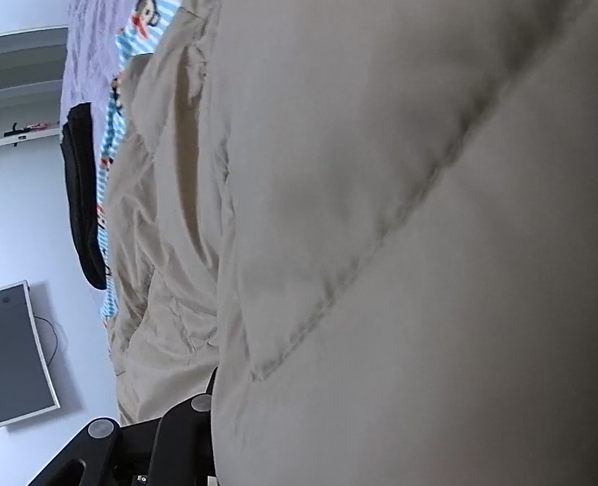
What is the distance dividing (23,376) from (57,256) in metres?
0.754

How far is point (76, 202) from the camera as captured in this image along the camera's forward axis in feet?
2.361

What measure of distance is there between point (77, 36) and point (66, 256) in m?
1.366

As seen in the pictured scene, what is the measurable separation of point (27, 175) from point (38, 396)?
1447 mm

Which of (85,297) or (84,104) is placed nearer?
(84,104)

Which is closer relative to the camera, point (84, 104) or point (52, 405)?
point (84, 104)

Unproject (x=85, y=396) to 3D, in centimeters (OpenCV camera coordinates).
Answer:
(-109.6, 78.3, 139.4)

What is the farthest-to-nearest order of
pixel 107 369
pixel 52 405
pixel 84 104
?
pixel 107 369 → pixel 52 405 → pixel 84 104

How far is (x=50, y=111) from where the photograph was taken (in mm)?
1983

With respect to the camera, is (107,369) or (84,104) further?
(107,369)

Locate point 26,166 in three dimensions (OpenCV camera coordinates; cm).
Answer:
(-186.7, -54.3, 177.9)

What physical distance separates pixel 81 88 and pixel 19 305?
4.408 ft

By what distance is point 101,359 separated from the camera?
60.93 inches

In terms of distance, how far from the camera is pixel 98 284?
780 millimetres

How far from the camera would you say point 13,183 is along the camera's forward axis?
1680 mm

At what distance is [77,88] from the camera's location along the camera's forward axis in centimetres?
82.4

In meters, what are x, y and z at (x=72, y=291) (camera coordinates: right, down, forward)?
(-1.294, 0.270, 1.648)

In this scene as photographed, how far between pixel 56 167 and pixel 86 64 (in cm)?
173.2

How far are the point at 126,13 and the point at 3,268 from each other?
1.818m

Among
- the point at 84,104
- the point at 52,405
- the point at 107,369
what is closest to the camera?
the point at 84,104

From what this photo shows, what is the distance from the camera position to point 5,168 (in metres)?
1.674

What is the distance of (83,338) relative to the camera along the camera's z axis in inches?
61.12

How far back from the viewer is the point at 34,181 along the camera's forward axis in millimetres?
1780
